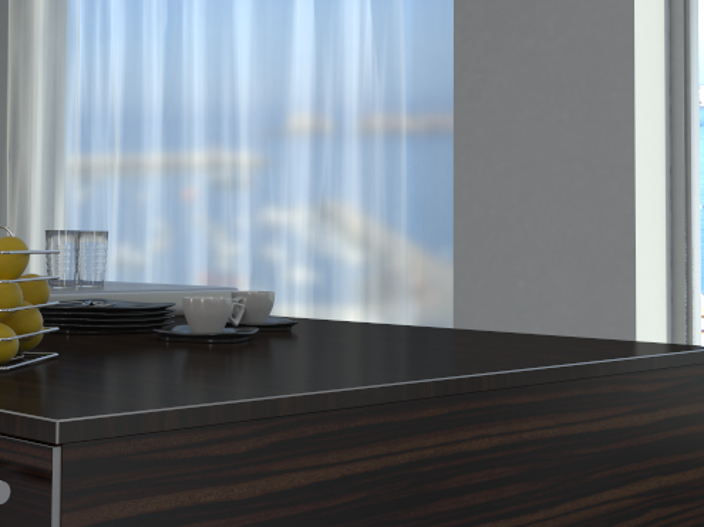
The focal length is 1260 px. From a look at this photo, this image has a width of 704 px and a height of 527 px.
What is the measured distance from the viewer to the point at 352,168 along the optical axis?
537 centimetres

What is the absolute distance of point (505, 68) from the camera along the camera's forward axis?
4.76 meters

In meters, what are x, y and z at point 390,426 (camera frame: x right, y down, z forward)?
(0.04, 0.18, 1.43)

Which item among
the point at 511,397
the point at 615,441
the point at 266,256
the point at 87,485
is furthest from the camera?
the point at 266,256

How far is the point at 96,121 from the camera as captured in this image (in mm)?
6464

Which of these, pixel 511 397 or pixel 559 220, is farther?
pixel 559 220

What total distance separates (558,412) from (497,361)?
101 mm

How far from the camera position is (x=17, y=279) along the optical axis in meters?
1.61

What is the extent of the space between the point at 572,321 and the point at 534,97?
0.82 meters

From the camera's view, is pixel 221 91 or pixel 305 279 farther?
pixel 221 91

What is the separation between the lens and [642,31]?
4.46 meters

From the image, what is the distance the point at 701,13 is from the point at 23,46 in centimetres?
386

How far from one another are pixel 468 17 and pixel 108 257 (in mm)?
2501

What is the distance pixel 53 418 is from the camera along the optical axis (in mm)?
1082

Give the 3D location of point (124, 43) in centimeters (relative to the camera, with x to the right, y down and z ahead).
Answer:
(-115, -112, 626)

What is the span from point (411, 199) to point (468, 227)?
0.36m

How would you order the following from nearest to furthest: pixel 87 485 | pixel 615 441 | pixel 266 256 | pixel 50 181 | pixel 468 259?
pixel 87 485 → pixel 615 441 → pixel 468 259 → pixel 266 256 → pixel 50 181

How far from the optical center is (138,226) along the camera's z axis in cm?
627

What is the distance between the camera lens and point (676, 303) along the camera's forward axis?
15.1 feet

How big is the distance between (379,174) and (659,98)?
1193 mm

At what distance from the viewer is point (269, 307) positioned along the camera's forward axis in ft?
7.35

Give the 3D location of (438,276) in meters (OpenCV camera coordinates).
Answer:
(0.34, 0.05, 5.04)

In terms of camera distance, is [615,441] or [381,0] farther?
[381,0]
